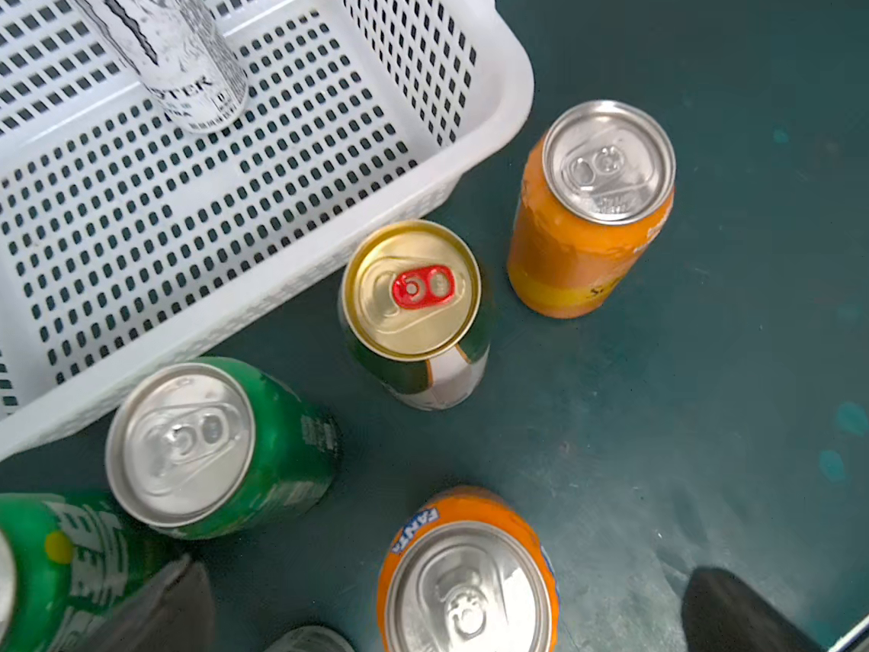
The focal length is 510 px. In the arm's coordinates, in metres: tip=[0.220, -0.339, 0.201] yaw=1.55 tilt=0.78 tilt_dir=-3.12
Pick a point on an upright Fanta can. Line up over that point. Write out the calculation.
Upright Fanta can: pixel (466, 618)
Going straight down, the gripper lands at: (456, 548)
Error right in the picture ≈ 0.003 m
Error up in the picture ≈ -0.019 m
Picture right, in the arm's axes = (cos(yaw), sin(yaw)) = (cos(1.55), sin(1.55)) = (0.021, 1.000)
Picture up, in the arm's axes = (-sin(yaw), cos(yaw)) = (-1.000, 0.021)
Move = error right * picture right + error up * picture up = 0.003 * (0.021, 1.000) + (-0.019) * (-1.000, 0.021) = (0.019, 0.003) m
Goal = tip + move = (0.220, -0.339) + (0.019, 0.003) = (0.239, -0.336) m
Length of the move = sqrt(0.019^2 + 0.003^2) = 0.019 m
Already lined up (within 0.02 m)? 0.019 < 0.02, so yes
